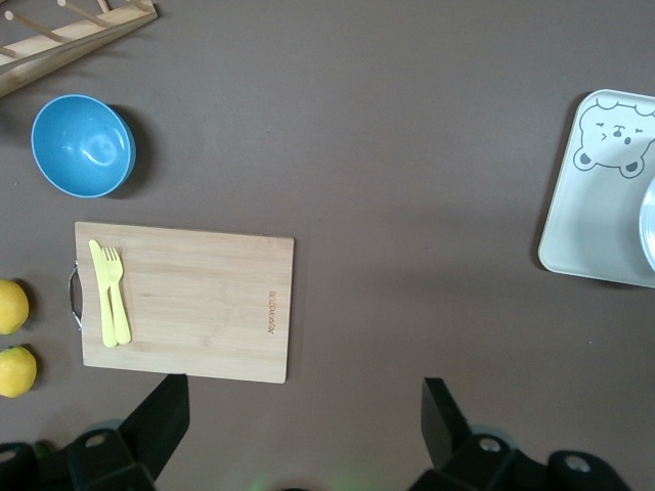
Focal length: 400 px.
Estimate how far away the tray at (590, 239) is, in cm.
57.8
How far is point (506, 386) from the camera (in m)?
0.65
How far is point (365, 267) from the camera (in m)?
0.61
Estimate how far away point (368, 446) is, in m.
0.68
